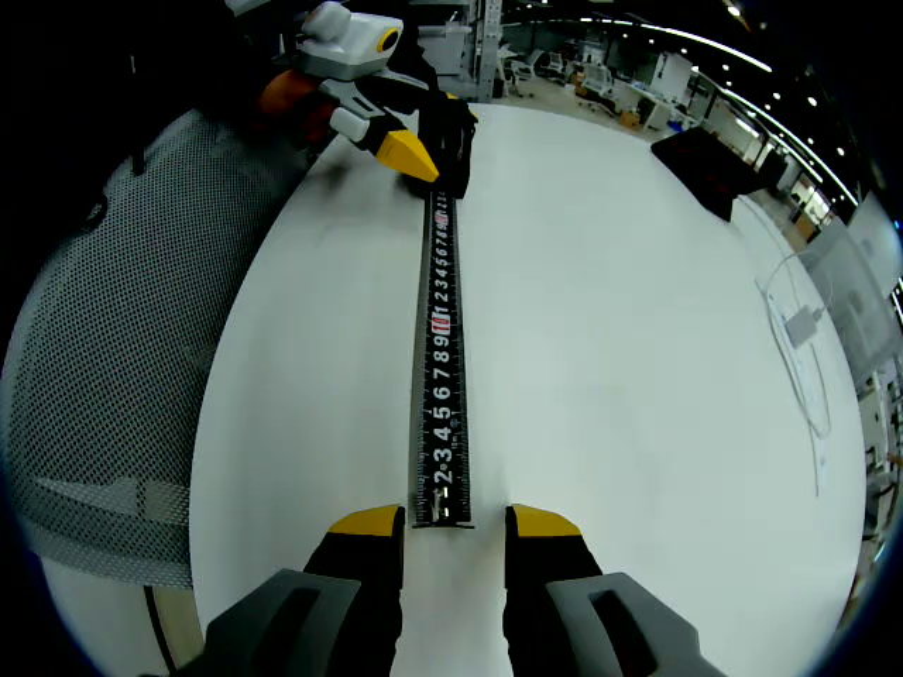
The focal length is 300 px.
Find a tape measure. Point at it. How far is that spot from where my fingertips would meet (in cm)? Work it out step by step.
Where the fingertips would meet: at (463, 494), depth ≈ 12.5 cm
Tape measure: at (440, 457), depth ≈ 12.3 cm
Forward = object depth - fingertip depth = 12.3 - 12.5 = -0.2 cm
Right of the fingertips ≈ -1.0 cm
Down from the fingertips ≈ -1.9 cm
Total distance = sqrt(forward^2 + right^2 + down^2) = sqrt((-0.2)^2 + (-1.0)^2 + (-1.9)^2) = 2.2 cm
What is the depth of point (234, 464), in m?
0.126
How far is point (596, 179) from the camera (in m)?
0.259
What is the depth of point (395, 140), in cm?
16.1
